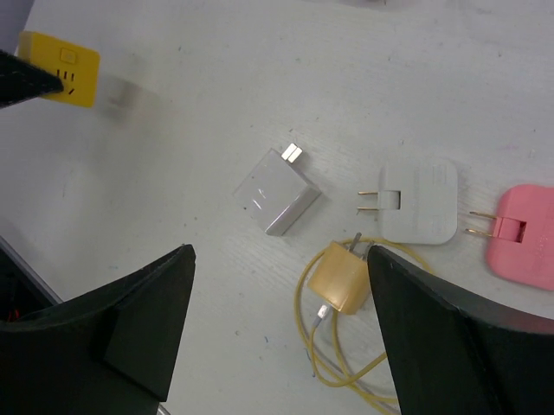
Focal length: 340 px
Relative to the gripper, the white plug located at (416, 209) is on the right.
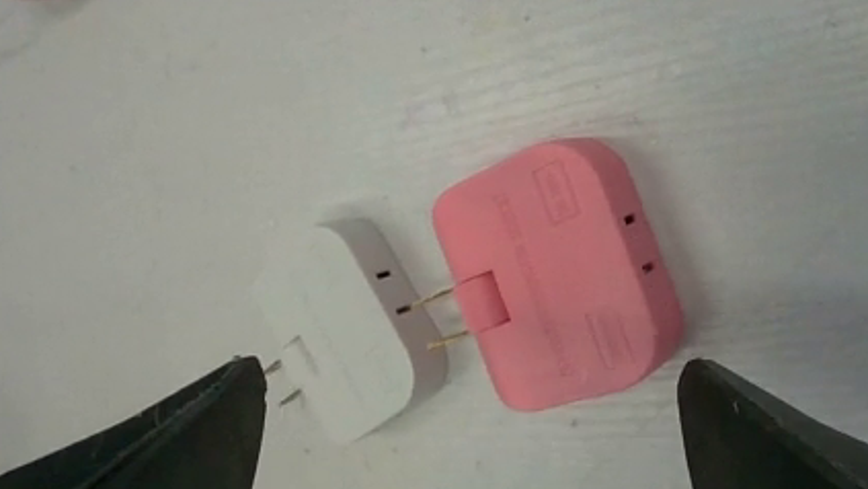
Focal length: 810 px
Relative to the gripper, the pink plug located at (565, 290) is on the right.
